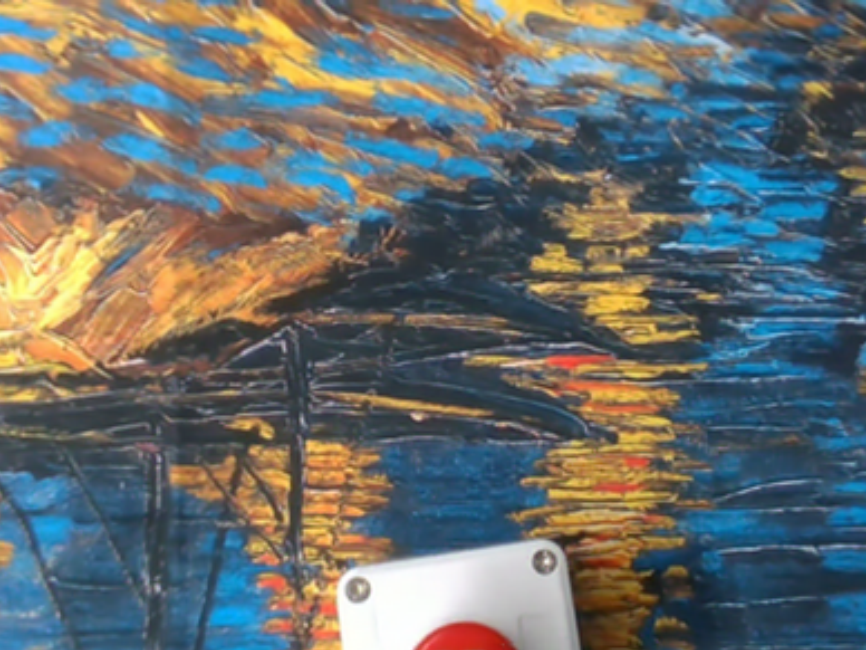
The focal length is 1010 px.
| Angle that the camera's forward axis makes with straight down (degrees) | 12 |
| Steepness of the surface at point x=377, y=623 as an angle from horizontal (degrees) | 5 |
